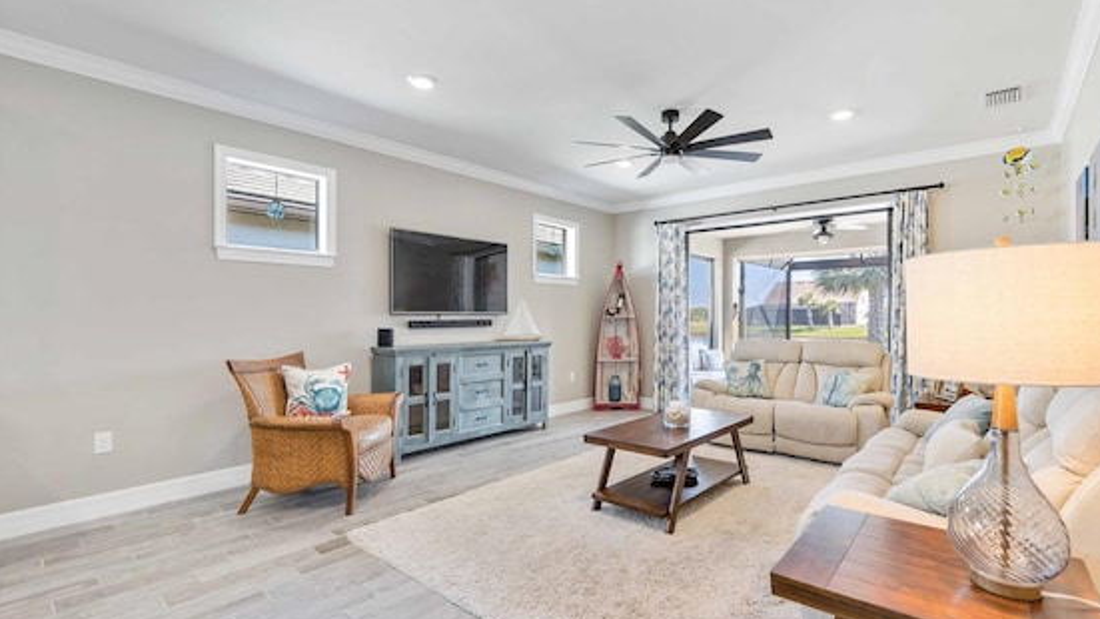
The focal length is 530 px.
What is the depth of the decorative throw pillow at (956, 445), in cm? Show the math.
Opposite edges: (923, 452), (989, 440)
True size ≈ 28.4 cm
Apparent size = √((989 − 923)² + (452 − 440)²) = 67 px
Distance from the camera = focal length × true size / apparent size = 530 × 28.4 / 67 = 224.7 cm
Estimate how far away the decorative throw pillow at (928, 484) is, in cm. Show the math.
Opposite edges: (897, 502), (983, 459)
True size ≈ 33.0 cm
Apparent size = √((983 − 897)² + (502 − 459)²) = 96 px
Distance from the camera = focal length × true size / apparent size = 530 × 33.0 / 96 = 182.2 cm
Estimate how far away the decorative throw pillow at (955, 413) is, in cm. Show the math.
Opposite edges: (925, 433), (989, 429)
True size ≈ 32.8 cm
Apparent size = √((989 − 925)² + (433 − 429)²) = 64 px
Distance from the camera = focal length × true size / apparent size = 530 × 32.8 / 64 = 271.6 cm
